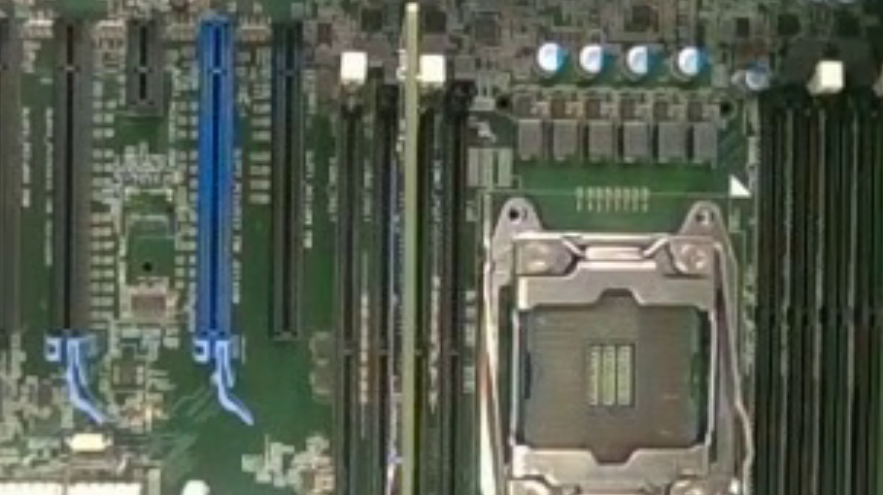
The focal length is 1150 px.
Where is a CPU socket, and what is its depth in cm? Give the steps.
Pixel: (613, 420)
Endpoints: (482, 374), (738, 374)
Span in pixels = 738 - 482 = 256 px
Real span: about 7.7 cm
Distance = focal length * real span / span in pixels = 1150 * 7.7 / 256 = 34.6 cm
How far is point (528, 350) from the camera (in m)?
0.335
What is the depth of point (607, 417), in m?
0.337
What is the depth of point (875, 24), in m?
0.342
